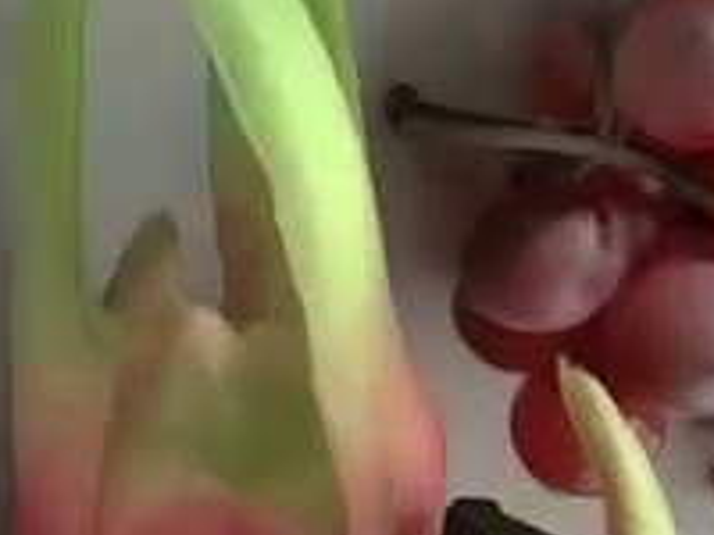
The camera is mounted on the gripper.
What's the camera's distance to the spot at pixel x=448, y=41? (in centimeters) 17.1 cm
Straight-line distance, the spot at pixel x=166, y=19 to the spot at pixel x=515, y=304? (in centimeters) 5.6 cm
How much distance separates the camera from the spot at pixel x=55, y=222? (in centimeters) 10.1 cm
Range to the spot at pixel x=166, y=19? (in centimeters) 14.6 cm
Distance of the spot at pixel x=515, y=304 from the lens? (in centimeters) 15.5 cm
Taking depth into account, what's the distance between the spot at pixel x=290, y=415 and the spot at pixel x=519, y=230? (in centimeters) 5.8 cm
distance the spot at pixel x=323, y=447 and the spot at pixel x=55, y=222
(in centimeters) 3.1 cm
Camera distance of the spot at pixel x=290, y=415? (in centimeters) 10.5 cm
